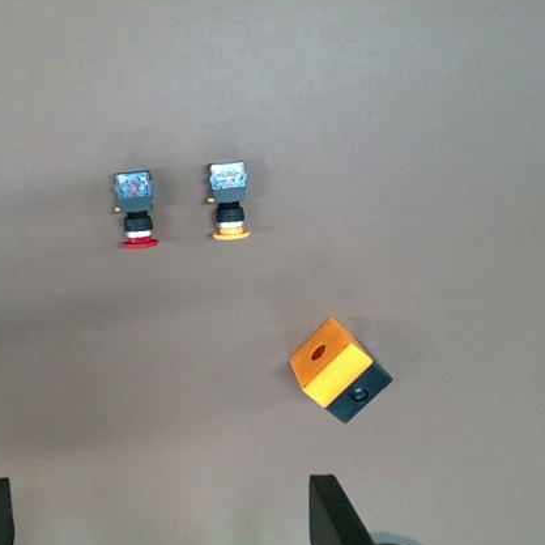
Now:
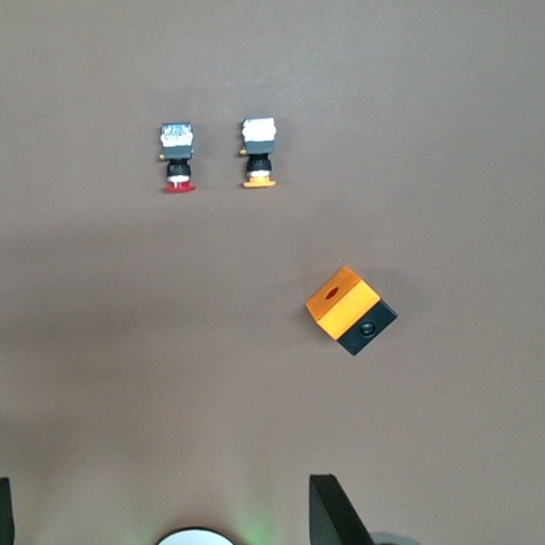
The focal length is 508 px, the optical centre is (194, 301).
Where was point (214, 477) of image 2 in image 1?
[198, 543]
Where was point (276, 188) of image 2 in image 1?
[250, 238]
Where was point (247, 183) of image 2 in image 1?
[217, 235]
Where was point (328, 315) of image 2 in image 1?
[315, 382]
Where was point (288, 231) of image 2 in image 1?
[266, 283]
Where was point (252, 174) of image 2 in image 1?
[223, 225]
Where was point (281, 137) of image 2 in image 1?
[254, 180]
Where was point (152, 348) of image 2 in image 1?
[121, 414]
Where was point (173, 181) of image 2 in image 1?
[132, 236]
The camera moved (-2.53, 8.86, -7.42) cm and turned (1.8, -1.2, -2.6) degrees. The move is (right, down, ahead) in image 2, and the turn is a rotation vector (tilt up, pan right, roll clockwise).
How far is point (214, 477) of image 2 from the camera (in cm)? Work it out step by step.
Same point in image 1: (198, 543)
Lens distortion: small
Without the rotation = (198, 543) rotated by (-1.8, 1.2, 2.6) degrees = (197, 563)
Disparity in y = 563 - 477 = 86 px
Pixels from centre = 563 - 301 = 262 px
Depth = (focal length * move down - pixels from centre * move ahead) / disparity = (508 * 8.86 - 262 * (-7.42)) / 86 = (4500.88 - (-1944.04)) / 86 = 6444.92 / 86 = 74.9 cm
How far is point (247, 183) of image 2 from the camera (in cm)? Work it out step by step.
Same point in image 1: (217, 235)
Lens distortion: small
Without the rotation = (217, 235) rotated by (-1.8, 1.2, 2.6) degrees = (230, 252)
Disparity in y = 252 - 183 = 69 px
Pixels from centre = 252 - 301 = -49 px
Depth = (focal length * move down - pixels from centre * move ahead) / disparity = (508 * 8.86 - (-49) * (-7.42)) / 69 = (4500.88 - 363.58) / 69 = 4137.3 / 69 = 60.0 cm
